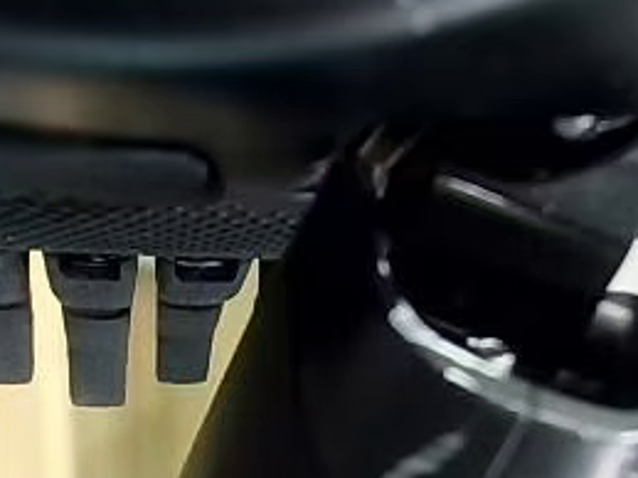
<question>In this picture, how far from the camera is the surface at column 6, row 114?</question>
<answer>5.3 cm</answer>
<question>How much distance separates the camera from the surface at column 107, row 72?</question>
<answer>5.1 cm</answer>
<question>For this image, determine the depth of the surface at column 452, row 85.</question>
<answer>5.7 cm</answer>
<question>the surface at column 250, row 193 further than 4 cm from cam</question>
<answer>yes</answer>
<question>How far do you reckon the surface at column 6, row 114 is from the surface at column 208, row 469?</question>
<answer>3.5 cm</answer>
